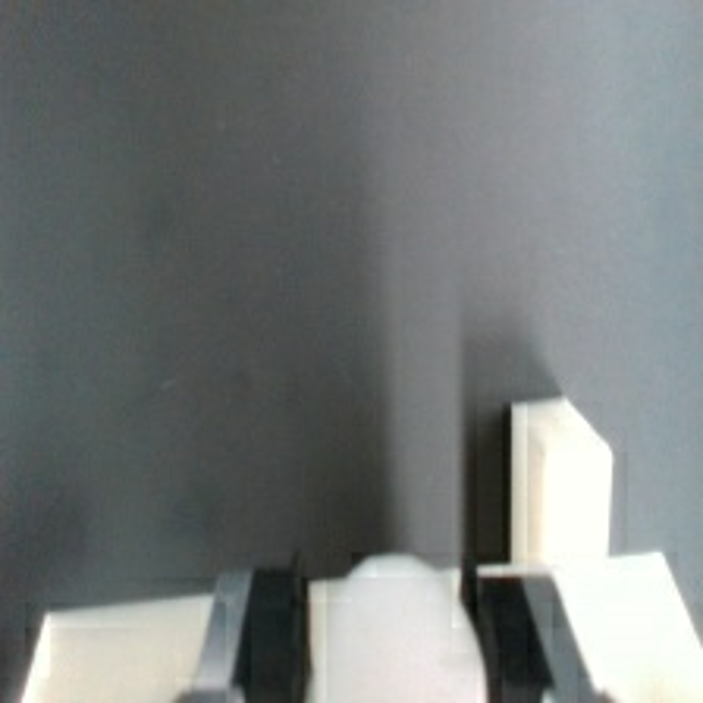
Please estimate how far the spot at pixel (309,305) lies from the spot at pixel (629,218). (in cm) Tell me briefly.
Somewhere around 11.3 cm.

What's the depth to the spot at pixel (582,447)? (in cm) Tell me briefly.
Estimated at 15.7 cm.

How much distance separates the camera from the spot at pixel (67,356)? (in cm) Tell me briefly.
Estimated at 16.8 cm.

Distance of the spot at pixel (444,535) from the lens? (in cm) Tell me briefly.
Close to 19.0 cm.

Estimate the true distance between the spot at pixel (444,535) and the spot at pixel (422,186). (in cm) Tell me briefly.
7.5 cm

